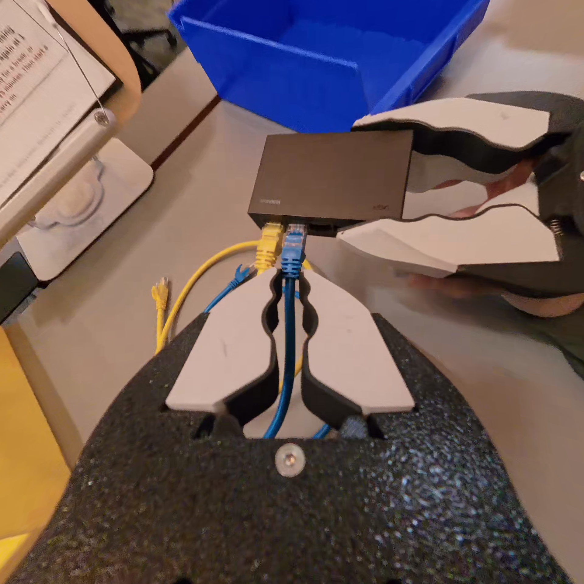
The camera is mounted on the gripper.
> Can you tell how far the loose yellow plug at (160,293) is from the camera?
Approximately 11.1 in
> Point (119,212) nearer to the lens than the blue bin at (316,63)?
No
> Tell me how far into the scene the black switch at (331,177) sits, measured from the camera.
Approximately 5.2 in
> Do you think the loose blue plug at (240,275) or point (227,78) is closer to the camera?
The loose blue plug at (240,275)
